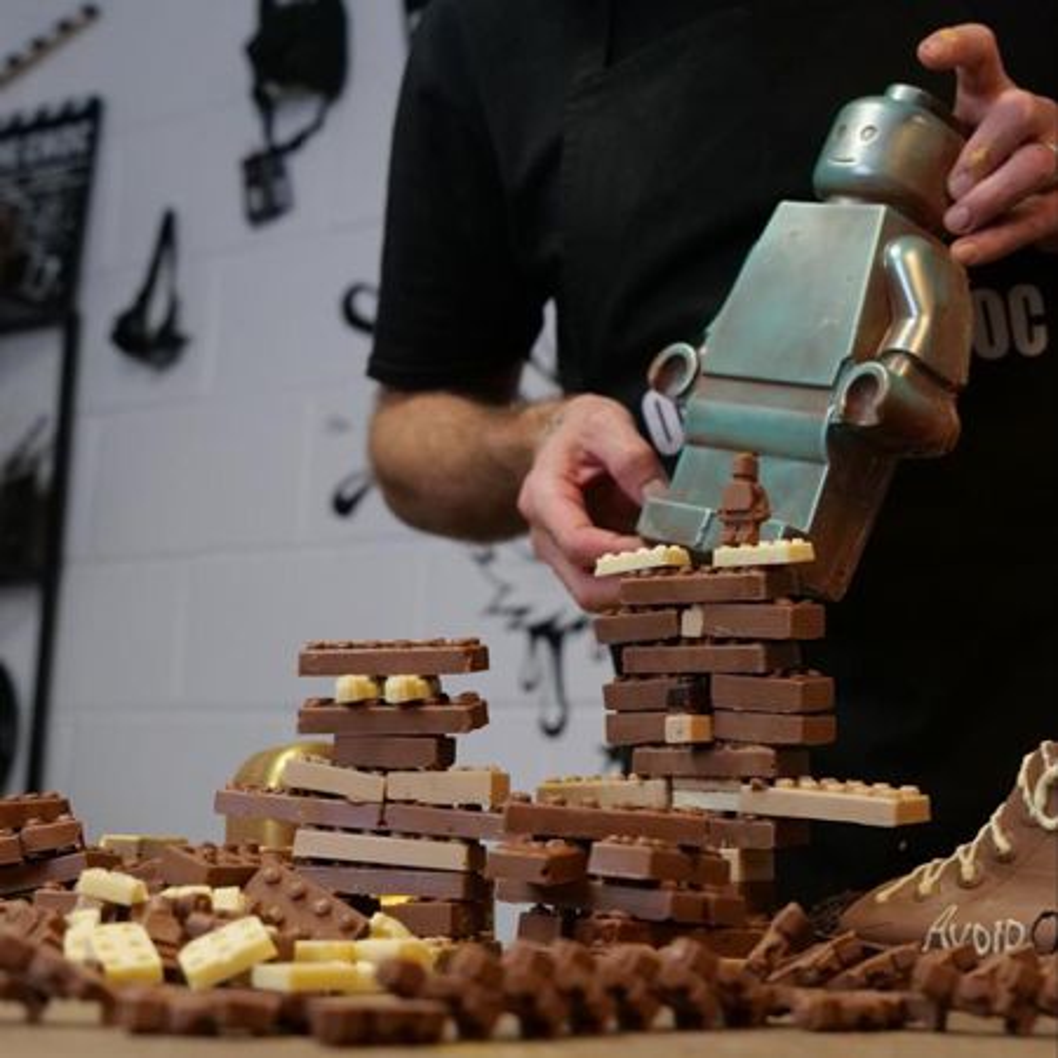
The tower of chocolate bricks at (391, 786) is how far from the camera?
1.53 m
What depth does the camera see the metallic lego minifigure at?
1.67 m
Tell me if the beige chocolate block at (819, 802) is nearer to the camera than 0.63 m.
no
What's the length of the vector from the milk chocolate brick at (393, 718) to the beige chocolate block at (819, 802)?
0.25 m
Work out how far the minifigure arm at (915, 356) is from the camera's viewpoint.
1.64 m
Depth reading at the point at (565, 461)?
1.91 m
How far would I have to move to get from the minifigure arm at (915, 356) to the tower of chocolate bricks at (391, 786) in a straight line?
0.41 m
